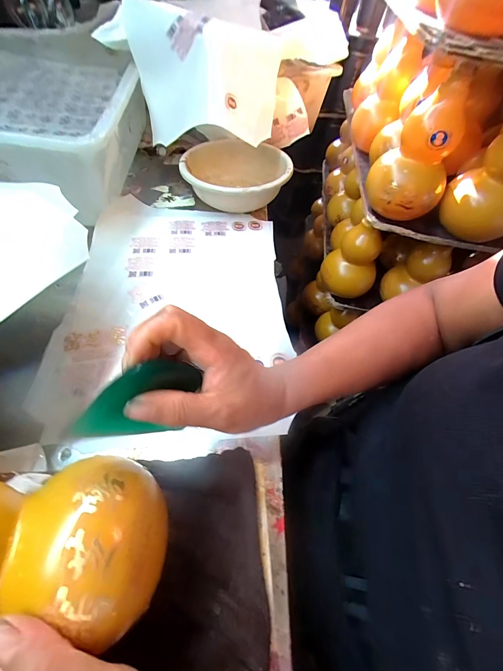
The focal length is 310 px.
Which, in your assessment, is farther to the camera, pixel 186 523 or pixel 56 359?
pixel 56 359

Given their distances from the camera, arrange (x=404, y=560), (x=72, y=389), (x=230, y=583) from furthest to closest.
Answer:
1. (x=72, y=389)
2. (x=230, y=583)
3. (x=404, y=560)

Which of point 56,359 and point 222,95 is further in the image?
point 222,95

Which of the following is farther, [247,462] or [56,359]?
[56,359]

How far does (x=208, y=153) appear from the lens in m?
0.57

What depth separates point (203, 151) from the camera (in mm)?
565

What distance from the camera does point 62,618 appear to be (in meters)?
0.14

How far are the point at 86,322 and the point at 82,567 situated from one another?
12.03 inches

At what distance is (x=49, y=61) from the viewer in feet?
2.03

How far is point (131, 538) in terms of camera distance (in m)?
0.17

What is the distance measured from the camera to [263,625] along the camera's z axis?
204 millimetres

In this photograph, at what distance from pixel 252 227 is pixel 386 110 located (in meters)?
0.29

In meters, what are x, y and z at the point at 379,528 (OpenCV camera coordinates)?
(0.094, 0.142, 0.227)

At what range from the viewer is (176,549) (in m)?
0.23

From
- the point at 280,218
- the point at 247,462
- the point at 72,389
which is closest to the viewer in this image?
the point at 247,462

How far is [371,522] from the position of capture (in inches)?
9.46

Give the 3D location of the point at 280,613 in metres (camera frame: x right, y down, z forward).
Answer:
(0.023, 0.220, 0.244)

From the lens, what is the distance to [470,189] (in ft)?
1.30

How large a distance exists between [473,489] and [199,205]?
0.55 metres

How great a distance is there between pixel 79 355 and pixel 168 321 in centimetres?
25.2

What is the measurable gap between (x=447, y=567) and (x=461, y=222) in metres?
0.42

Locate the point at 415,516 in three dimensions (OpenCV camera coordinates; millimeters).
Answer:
(100, 110, 187)

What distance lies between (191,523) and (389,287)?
513mm
